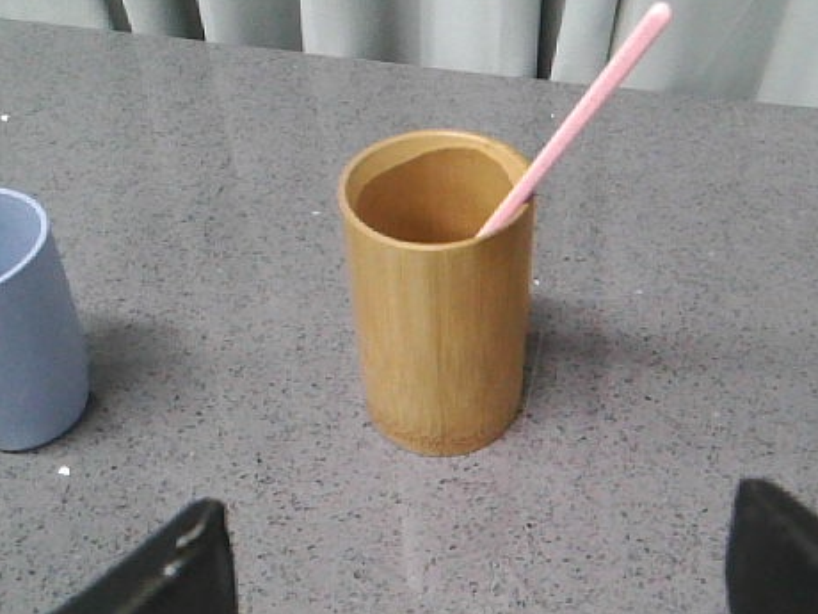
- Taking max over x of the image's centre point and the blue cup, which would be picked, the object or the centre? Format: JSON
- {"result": "the centre"}
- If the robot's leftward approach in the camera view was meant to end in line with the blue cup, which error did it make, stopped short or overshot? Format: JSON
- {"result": "stopped short"}
